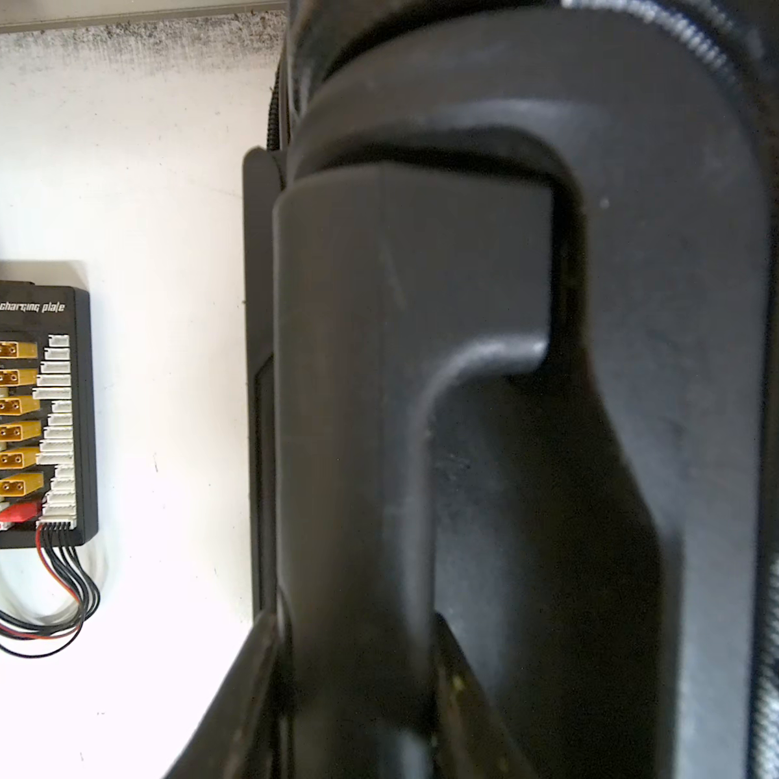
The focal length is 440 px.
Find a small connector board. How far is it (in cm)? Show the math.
Location: (18, 328)
Edge pixels: (16, 283), (28, 546)
Apparent span = √((28 - 16)² + (546 - 283)²) = 263 px
Physical span ≈ 13.7 cm
Depth = focal length · physical span / apparent span = 440 · 13.7 / 263 = 22.9 cm
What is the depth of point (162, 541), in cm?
27.0
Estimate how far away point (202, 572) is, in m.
0.273
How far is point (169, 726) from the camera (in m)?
0.277
